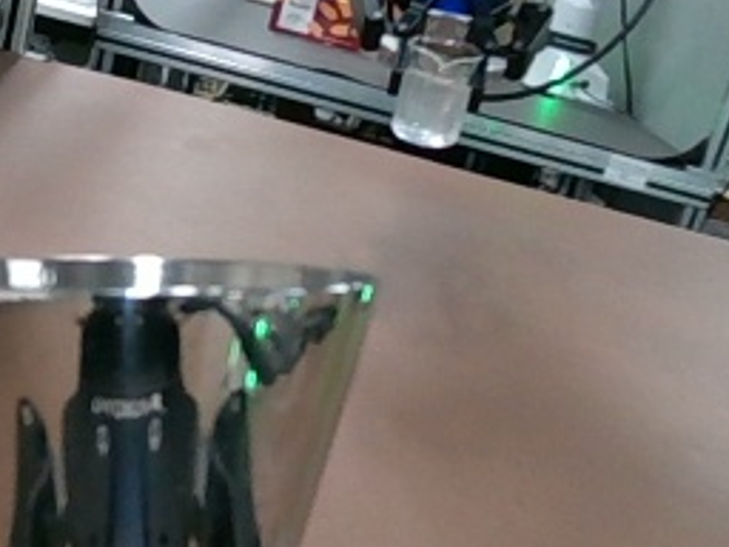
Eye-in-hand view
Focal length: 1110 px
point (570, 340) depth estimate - 92.5 cm
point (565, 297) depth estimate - 104.4 cm
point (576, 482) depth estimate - 66.3 cm
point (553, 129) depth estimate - 214.1 cm
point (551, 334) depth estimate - 91.6 cm
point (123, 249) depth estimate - 81.3 cm
